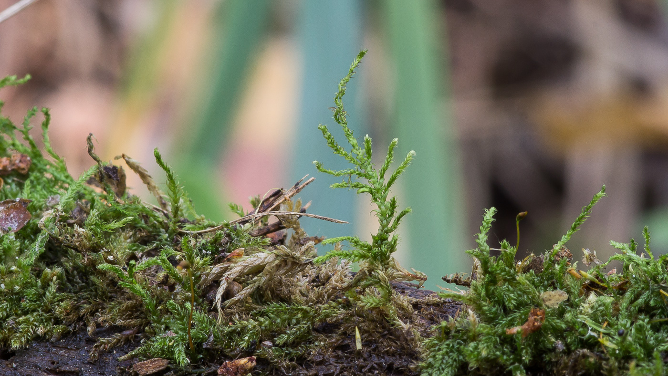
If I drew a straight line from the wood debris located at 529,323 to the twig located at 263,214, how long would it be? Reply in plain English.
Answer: 3 centimeters
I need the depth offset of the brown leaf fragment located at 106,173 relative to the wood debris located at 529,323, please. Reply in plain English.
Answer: Roughly 2 centimeters farther from the camera.
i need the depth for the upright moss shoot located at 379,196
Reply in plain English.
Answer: Around 8 centimeters.
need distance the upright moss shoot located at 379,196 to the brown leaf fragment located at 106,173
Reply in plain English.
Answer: 4 centimeters or so.
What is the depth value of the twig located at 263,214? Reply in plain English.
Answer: That's 9 centimeters.
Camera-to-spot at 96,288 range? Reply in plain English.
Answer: Estimated at 9 centimeters.
